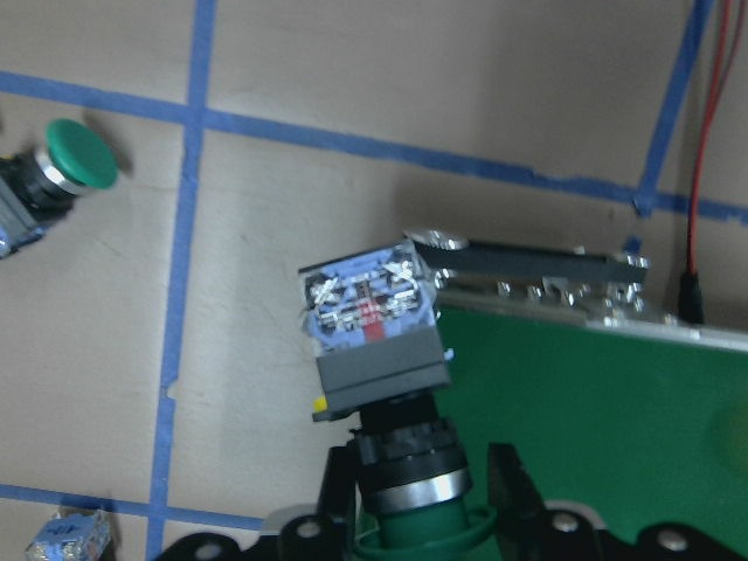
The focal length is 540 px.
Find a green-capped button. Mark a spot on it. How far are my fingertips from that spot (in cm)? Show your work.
Where the fingertips would meet: at (418, 476), depth ≈ 16.0 cm
Green-capped button: at (78, 152), depth ≈ 25.8 cm
Forward = object depth - fingertip depth = 25.8 - 16.0 = 9.8 cm
Right of the fingertips ≈ -15.6 cm
Down from the fingertips ≈ -11.9 cm
Straight-line distance = √(forward² + right² + down²) = √(9.8² + (-15.6)² + (-11.9)²) = 21.9 cm
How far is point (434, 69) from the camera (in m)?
0.263
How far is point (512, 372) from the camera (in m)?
0.254
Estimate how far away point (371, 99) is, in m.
0.265
